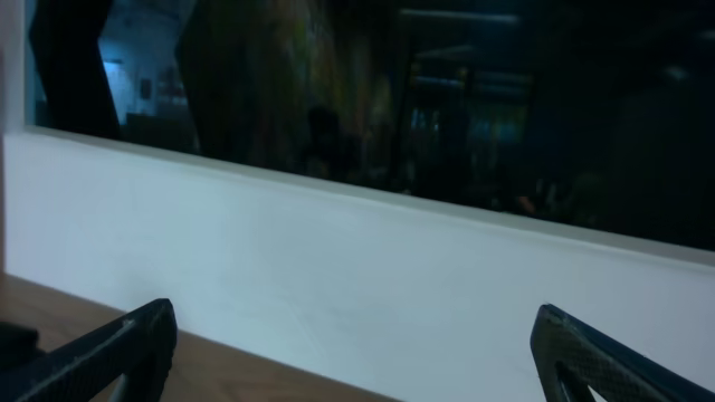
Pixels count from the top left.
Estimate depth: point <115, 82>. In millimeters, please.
~805 millimeters
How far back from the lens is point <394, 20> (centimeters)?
~63.6 centimeters
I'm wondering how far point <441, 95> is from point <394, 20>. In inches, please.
~6.2 inches
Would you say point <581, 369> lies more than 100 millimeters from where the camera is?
No
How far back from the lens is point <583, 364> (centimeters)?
~7.5 centimeters
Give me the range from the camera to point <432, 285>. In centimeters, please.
~64.0 centimeters
